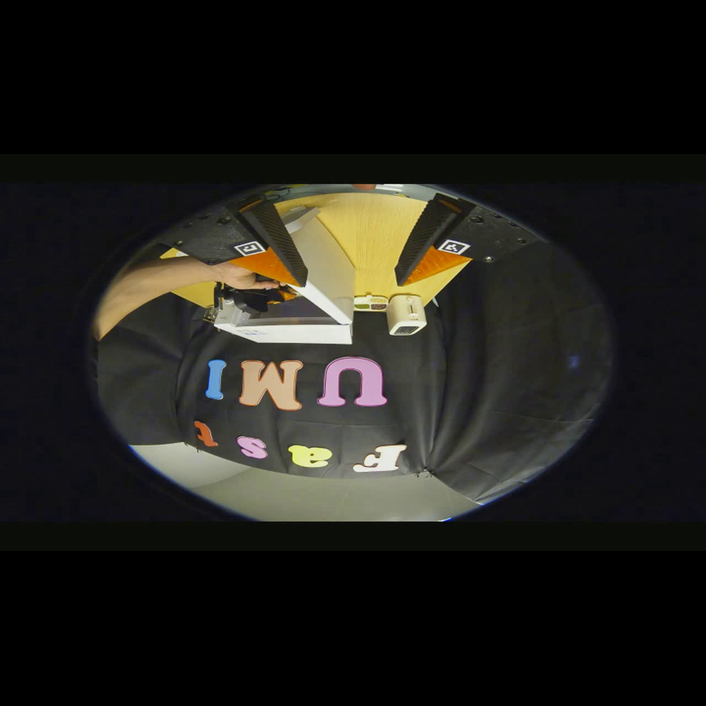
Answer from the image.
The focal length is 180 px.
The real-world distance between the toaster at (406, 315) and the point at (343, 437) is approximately 67.8 cm.
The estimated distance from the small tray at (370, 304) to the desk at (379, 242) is 41.0 cm.
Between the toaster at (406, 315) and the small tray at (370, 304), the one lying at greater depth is the small tray.
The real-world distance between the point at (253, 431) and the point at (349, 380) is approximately 62.4 cm.
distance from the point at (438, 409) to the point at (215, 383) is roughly 122.4 cm
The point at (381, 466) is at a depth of 69.7 cm.
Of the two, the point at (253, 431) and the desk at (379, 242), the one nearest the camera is the desk at (379, 242).
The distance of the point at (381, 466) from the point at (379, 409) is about 36.5 cm.
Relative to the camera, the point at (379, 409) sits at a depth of 76.0 cm.
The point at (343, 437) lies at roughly 73.8 cm from the camera.
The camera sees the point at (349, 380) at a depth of 79.1 cm.
